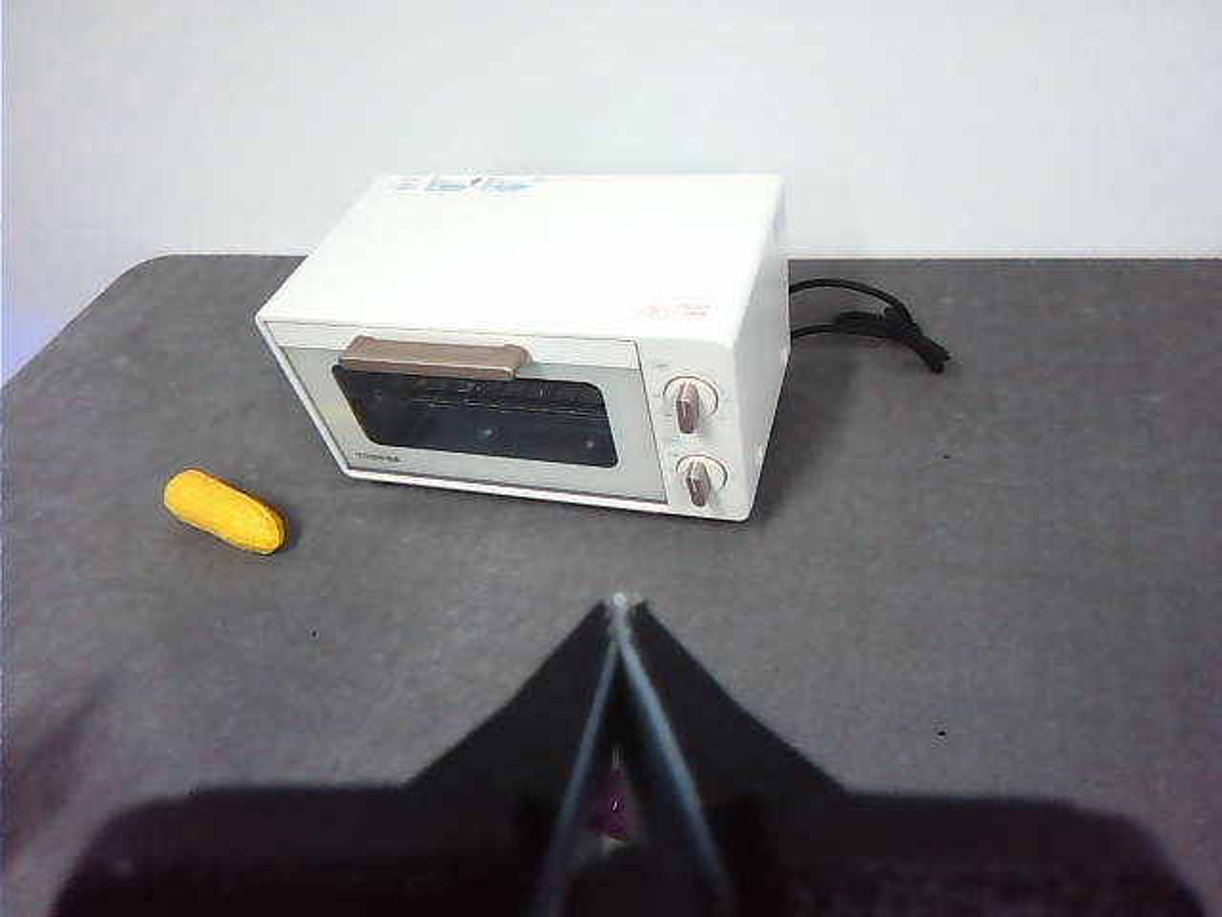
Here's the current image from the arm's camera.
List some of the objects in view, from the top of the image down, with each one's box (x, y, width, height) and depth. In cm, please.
- white toaster oven: [256, 176, 533, 344]; 56.0 cm
- black power cord: [789, 277, 162, 96]; 80.1 cm
- yellow corn: [162, 470, 122, 84]; 74.1 cm

